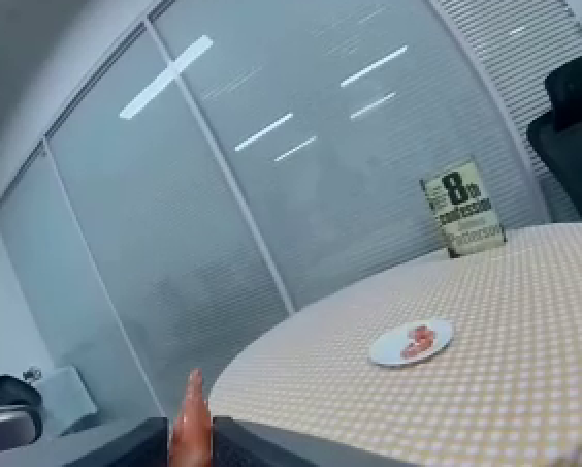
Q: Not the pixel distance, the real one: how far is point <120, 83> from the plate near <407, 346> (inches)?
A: Roughly 70 in
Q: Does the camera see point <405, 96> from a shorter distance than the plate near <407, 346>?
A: No
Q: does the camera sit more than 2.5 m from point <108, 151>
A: No
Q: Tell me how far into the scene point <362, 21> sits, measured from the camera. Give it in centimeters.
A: Roughly 119 cm
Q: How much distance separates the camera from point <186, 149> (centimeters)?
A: Roughly 142 cm
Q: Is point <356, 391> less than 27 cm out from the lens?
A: No
